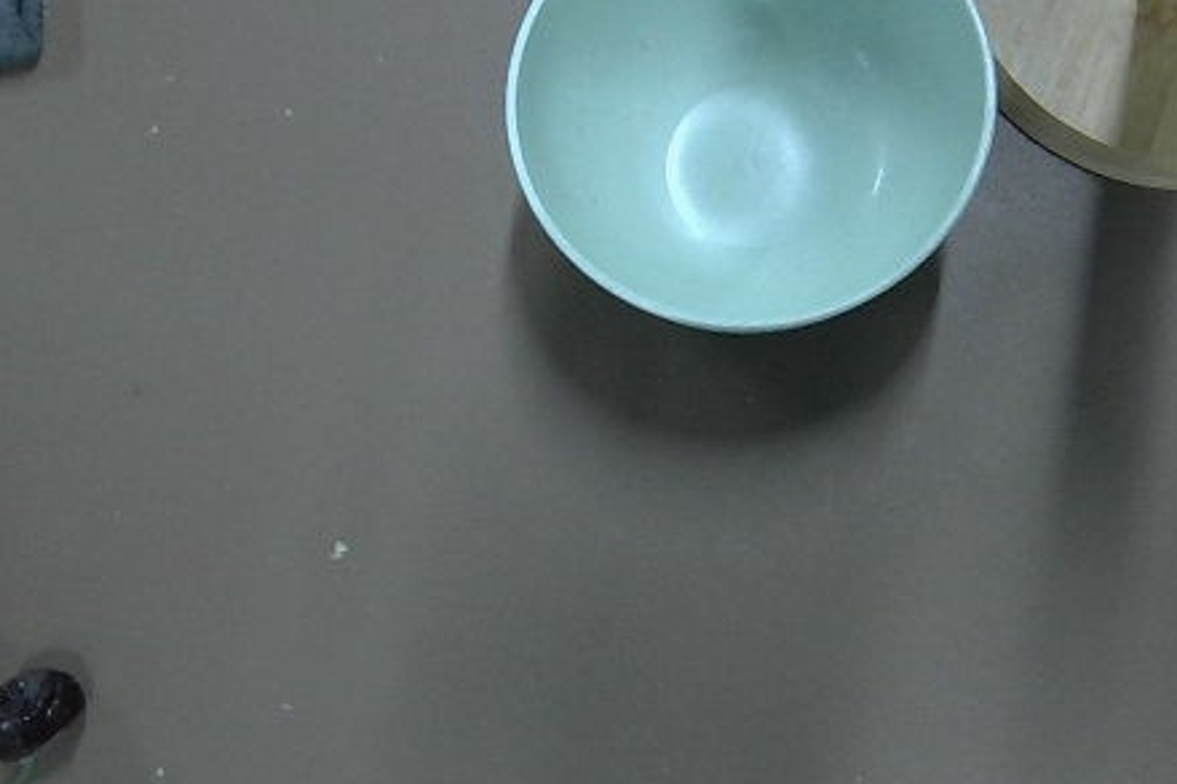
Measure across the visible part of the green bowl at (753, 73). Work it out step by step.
Physical size ≈ 13.3 cm
Edges: (506, 103), (993, 103)
Size in pixels = 993 - 506 = 487 px
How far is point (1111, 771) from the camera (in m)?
0.35
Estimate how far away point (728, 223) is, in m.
0.38
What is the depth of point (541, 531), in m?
0.38
